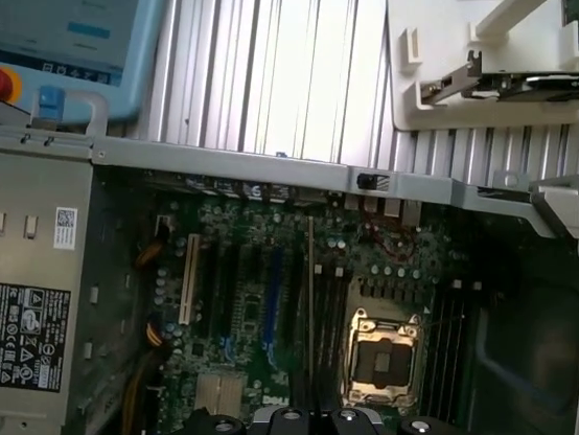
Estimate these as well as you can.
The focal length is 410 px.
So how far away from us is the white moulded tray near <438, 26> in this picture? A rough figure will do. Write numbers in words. forty-three centimetres
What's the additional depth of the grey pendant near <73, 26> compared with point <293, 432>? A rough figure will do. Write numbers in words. twenty-nine centimetres
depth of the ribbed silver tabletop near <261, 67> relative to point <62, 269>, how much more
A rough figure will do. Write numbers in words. eighteen centimetres
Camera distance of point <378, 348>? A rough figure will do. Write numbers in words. forty-one centimetres
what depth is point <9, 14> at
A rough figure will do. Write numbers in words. thirty-eight centimetres
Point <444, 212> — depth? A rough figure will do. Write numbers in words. forty-one centimetres
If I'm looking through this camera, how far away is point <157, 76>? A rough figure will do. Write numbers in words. forty-two centimetres
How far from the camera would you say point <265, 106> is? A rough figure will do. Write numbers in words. forty-two centimetres
